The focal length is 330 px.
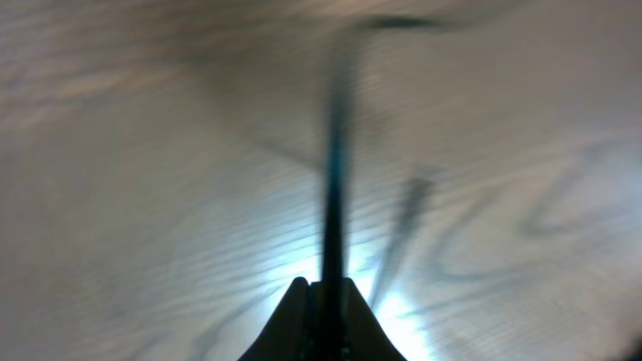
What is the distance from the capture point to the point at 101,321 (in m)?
0.25

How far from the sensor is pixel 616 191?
0.30 m

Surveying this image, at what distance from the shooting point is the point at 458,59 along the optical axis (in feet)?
0.90

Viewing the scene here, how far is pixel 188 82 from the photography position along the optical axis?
0.814 feet

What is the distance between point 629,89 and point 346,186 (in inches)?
10.83

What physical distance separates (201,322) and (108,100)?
18.2 centimetres

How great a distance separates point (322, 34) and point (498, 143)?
174mm

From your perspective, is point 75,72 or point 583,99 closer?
point 75,72

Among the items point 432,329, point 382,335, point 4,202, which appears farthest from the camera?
point 432,329

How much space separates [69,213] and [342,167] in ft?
0.68

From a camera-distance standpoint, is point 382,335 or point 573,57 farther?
point 573,57

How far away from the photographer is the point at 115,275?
0.821 feet

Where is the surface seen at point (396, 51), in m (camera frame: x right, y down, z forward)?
(0.061, -0.104, 0.267)

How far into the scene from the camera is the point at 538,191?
0.29m

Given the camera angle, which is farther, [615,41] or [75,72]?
[615,41]

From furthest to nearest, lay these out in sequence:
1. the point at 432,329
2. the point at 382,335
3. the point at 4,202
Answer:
the point at 432,329, the point at 4,202, the point at 382,335

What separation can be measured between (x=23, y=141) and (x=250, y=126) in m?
0.16

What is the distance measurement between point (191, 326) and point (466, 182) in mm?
252

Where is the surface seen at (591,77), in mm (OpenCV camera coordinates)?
(241, -92, 291)

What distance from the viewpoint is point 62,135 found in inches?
9.43

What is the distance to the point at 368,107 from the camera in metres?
0.27

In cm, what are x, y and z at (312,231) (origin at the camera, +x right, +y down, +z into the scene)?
(-0.6, 4.1, 26.7)

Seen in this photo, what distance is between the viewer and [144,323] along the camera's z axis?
255 mm
